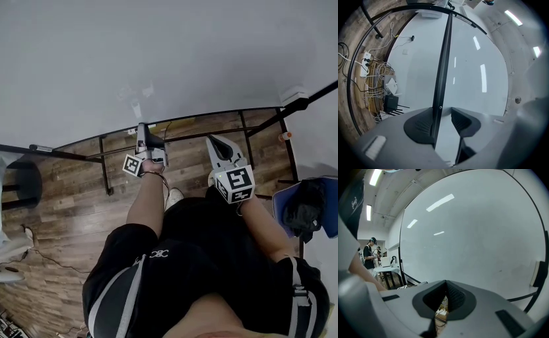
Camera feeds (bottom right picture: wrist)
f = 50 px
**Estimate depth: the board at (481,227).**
About 25.7 cm from the camera.

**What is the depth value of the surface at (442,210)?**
Roughly 36.3 cm.

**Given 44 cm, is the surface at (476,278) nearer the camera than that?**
yes

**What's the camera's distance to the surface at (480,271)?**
The camera is 28.0 cm from the surface at (480,271).

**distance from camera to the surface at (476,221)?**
Looks like 26.5 cm.

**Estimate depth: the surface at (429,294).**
6.5 cm from the camera.

